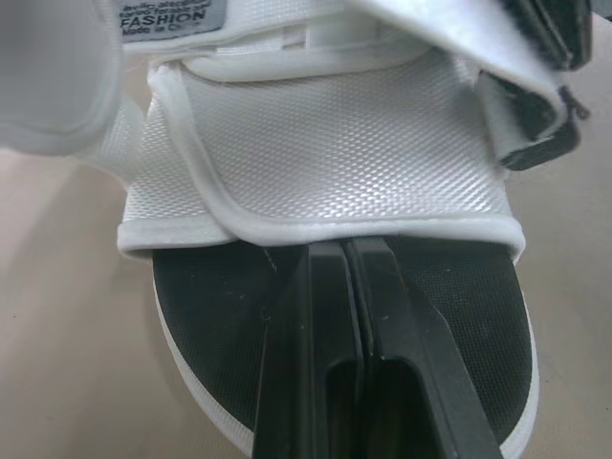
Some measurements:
distance between the sandal seen at (335, 163) and the spot at pixel (5, 109) ... 0.066 meters
the spot at pixel (166, 44) distance to camera ... 0.097 meters
Euclidean distance the small grey label seen at (170, 16) to the spot at pixel (367, 131) ... 0.058 meters
closer to camera (the spot at pixel (325, 263) vs the small grey label seen at (170, 16)) ... the spot at pixel (325, 263)
measured distance the spot at pixel (184, 222) to the spot at pixel (354, 162) ... 0.045 meters
